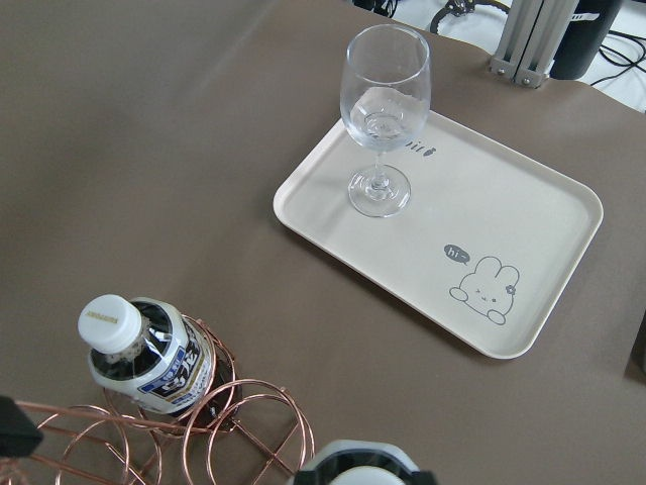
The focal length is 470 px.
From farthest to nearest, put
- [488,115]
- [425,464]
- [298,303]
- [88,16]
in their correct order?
[88,16]
[488,115]
[298,303]
[425,464]

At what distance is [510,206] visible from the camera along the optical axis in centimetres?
50.8

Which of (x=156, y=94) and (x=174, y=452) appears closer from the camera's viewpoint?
(x=174, y=452)

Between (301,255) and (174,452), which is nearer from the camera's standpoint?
(174,452)

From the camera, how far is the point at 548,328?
45.0 centimetres

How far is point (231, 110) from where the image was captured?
1.975ft

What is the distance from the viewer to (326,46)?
0.64 metres

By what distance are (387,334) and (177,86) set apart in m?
0.43

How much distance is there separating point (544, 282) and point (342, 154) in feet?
0.86

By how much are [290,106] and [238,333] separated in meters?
0.30

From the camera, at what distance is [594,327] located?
447 millimetres

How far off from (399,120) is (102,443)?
39.6 centimetres

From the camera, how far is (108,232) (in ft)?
1.76

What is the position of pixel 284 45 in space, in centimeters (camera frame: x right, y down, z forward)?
(-5.6, -27.0, 64.6)

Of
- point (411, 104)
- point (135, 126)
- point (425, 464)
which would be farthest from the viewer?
point (135, 126)

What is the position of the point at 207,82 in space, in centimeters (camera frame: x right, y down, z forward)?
(-15.7, -21.3, 62.7)

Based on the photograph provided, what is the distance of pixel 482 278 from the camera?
475 millimetres

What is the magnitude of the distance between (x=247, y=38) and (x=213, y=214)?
11.13 inches

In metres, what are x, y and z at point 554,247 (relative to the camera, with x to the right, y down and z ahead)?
(0.239, 0.006, 0.484)

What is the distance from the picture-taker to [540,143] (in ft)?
1.78

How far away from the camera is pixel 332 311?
47.4cm

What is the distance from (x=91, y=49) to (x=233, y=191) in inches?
13.47

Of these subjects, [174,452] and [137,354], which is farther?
[174,452]
